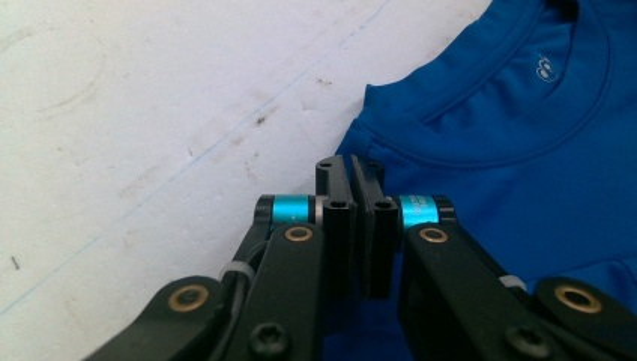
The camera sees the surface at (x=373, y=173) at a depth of 93 mm.
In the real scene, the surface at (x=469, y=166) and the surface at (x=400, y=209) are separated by 48 mm, point to point.
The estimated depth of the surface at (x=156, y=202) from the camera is 116 mm.
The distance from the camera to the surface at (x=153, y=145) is 127 mm.
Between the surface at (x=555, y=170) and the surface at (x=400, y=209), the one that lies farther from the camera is the surface at (x=555, y=170).
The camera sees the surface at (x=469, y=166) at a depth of 118 mm.
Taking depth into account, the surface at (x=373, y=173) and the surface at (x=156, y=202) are 78 mm apart.
